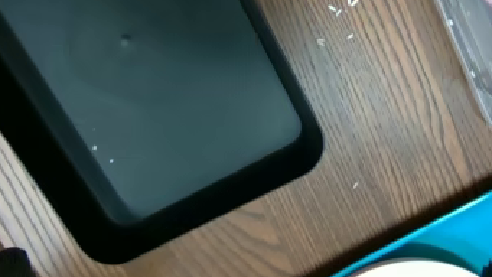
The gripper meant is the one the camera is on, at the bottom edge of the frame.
Is the closest approach of the TCP's axis to the black tray at <140, 95> within 1.9 inches?
Nope
